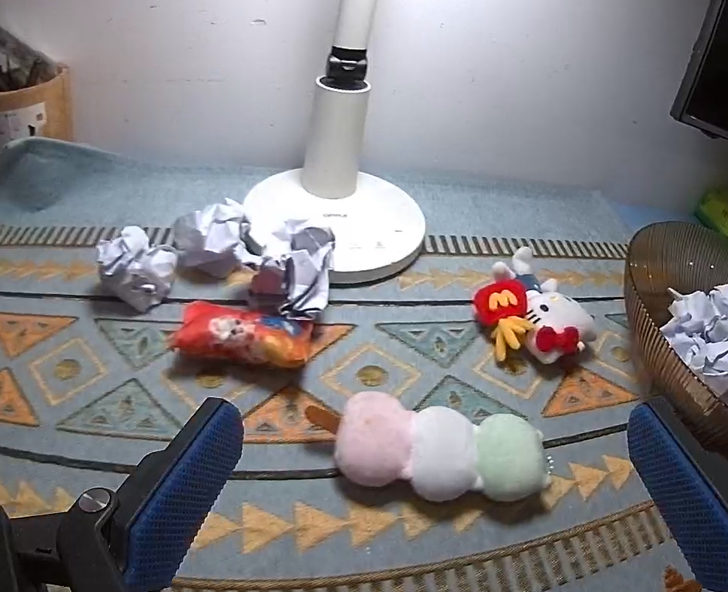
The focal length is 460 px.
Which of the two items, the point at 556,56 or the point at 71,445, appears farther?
the point at 556,56

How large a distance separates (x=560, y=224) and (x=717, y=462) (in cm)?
42.5

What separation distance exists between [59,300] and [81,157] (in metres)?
0.155

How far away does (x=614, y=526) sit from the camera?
0.696 ft

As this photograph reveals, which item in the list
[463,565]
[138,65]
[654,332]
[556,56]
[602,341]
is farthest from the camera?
[556,56]

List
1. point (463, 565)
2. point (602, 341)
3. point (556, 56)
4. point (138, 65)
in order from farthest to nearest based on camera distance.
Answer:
point (556, 56)
point (138, 65)
point (602, 341)
point (463, 565)

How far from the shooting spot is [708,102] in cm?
32.3

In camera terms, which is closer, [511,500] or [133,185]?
[511,500]

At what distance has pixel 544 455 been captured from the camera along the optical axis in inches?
8.70

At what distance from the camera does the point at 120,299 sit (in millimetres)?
289

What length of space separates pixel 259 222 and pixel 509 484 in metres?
0.262

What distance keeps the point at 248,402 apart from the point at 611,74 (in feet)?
1.552

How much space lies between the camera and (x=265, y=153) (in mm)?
438

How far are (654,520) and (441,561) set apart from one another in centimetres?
13.6

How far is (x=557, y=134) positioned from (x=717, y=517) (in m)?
0.479

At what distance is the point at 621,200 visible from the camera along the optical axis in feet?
1.716

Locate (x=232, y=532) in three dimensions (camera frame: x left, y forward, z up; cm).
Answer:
(6.7, 19.8, -11.4)

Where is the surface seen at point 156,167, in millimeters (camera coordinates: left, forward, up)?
(211, 417, 123)

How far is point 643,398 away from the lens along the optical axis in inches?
11.33

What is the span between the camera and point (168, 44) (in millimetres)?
353

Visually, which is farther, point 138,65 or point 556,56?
point 556,56

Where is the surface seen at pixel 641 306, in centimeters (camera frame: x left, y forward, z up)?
(-17.4, 25.3, -0.9)

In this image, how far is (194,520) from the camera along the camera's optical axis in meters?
0.084
